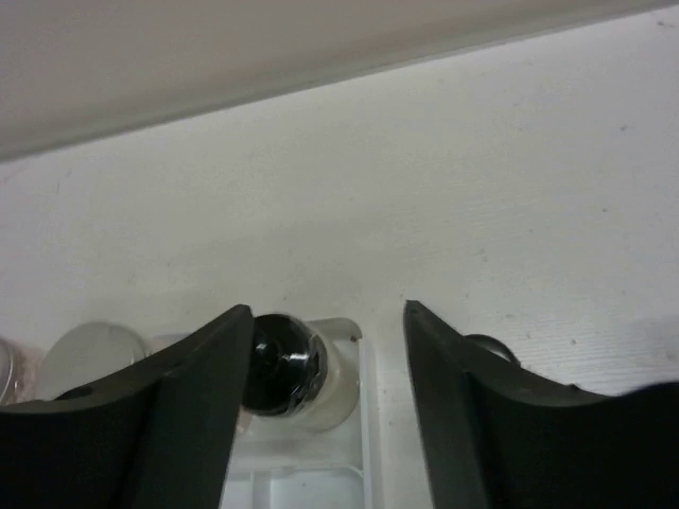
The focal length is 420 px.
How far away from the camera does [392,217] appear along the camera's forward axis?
1.259ft

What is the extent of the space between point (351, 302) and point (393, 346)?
51 mm

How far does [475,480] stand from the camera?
70 millimetres

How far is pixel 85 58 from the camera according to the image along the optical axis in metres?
0.464

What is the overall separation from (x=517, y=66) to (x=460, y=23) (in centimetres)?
7.7

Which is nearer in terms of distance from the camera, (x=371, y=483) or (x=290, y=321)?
(x=290, y=321)

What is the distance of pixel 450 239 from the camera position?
36.2 cm

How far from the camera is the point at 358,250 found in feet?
1.235

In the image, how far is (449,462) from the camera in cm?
8.7

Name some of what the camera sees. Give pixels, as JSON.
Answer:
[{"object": "dark cap", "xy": [488, 348]}]

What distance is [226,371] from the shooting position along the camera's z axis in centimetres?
11.4

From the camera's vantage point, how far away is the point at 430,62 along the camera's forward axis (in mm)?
461

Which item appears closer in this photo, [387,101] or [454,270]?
[454,270]

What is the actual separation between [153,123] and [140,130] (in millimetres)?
18

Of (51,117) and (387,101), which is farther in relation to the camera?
(51,117)

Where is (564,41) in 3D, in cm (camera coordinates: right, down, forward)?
(23.4, -22.7, 43.2)

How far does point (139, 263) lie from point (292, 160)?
0.623 feet

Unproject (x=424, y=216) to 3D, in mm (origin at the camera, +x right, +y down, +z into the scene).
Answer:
(75, -37, 377)
